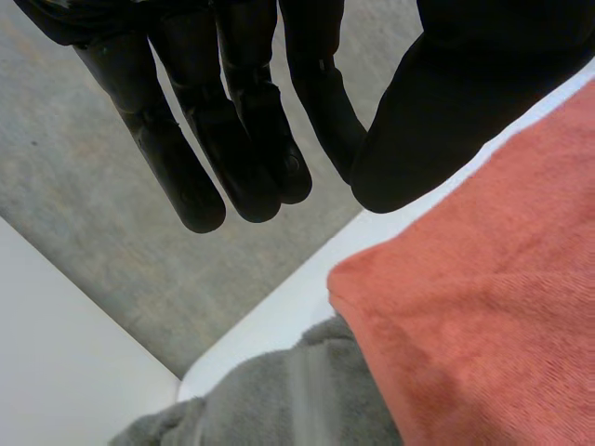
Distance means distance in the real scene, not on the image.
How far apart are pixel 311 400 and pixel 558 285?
200 mm

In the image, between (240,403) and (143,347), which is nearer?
(240,403)

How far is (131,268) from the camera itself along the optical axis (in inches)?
25.90

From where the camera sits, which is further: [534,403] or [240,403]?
[240,403]

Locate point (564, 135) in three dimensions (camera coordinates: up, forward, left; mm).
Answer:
(106, 421, -310)

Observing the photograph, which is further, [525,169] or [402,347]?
[525,169]

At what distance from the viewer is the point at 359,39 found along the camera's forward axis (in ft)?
2.25

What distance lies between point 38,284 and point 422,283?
560 mm

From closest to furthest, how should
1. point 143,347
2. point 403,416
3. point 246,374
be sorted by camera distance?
point 403,416
point 246,374
point 143,347

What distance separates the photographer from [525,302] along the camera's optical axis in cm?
24.9

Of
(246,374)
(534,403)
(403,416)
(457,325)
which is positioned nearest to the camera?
(534,403)

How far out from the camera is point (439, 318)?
0.31 metres

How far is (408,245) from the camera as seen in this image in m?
0.47

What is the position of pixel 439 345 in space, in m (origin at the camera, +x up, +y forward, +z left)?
(-0.095, 0.290, -0.112)

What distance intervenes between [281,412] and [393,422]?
9.6 cm

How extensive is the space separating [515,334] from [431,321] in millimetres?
75

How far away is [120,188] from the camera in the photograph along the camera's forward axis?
637 mm

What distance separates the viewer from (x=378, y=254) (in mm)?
489

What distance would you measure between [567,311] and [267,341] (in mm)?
398

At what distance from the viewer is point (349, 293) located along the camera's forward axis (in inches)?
15.96

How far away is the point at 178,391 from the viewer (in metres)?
0.64

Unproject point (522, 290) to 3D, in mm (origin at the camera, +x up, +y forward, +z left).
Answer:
(-45, 252, -156)

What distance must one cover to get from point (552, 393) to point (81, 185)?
0.69 meters
